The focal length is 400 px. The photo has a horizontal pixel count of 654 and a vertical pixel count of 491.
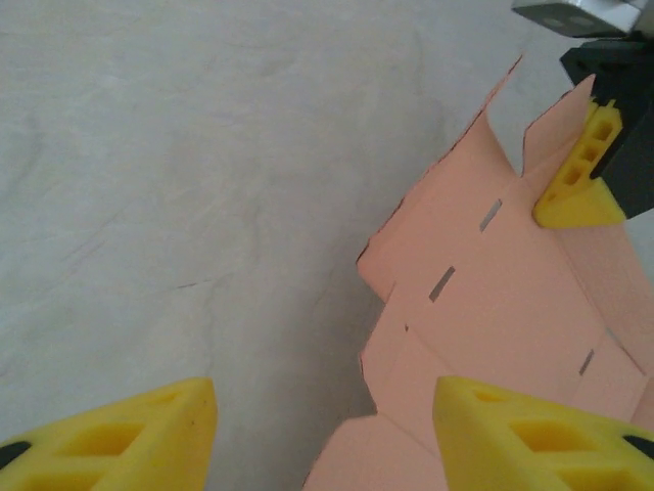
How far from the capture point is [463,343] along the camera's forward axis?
0.674 feet

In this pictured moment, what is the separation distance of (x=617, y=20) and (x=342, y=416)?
232 millimetres

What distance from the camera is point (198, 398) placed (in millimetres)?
81

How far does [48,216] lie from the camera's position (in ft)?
0.71

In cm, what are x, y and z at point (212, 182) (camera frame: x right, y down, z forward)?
(-7.1, -4.2, 25.9)

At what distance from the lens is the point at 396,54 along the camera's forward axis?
383 mm

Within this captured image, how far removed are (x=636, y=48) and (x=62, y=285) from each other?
31.1cm

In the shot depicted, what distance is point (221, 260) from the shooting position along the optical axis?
0.24 meters

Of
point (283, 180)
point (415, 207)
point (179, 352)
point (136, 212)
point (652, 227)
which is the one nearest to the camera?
point (415, 207)

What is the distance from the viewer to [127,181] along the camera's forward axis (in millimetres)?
240

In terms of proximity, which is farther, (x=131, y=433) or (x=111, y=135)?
(x=111, y=135)

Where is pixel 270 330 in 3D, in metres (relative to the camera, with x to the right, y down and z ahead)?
(-0.029, 0.048, 0.231)

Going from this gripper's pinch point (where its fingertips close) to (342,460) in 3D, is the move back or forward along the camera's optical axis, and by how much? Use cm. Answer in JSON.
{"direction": "forward", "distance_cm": 7.3}

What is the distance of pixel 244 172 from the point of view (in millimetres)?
270

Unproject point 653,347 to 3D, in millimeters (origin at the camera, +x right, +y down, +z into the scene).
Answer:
(238, 72, 284)

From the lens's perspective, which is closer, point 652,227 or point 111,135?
point 111,135

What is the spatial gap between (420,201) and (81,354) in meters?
0.18

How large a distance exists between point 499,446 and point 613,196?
0.18m

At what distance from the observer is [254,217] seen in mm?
259

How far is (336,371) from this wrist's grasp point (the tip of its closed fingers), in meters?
0.15

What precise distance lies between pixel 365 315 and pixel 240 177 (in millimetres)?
122

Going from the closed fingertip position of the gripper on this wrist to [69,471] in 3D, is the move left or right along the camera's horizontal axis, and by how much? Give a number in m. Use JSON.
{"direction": "left", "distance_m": 0.037}

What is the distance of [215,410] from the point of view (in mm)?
94

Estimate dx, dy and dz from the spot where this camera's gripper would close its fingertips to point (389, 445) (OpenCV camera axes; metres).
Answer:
(0.030, 0.054, 0.086)

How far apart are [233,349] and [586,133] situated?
21.5 centimetres

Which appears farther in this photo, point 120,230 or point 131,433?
point 120,230

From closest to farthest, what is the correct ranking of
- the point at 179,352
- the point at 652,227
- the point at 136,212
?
the point at 179,352 → the point at 136,212 → the point at 652,227
